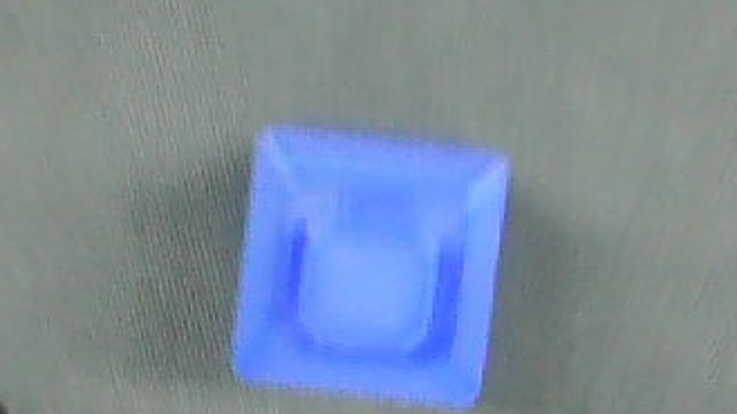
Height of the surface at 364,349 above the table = 0.08 metres
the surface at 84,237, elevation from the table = 0.00 metres
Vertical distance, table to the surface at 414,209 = 0.08 metres
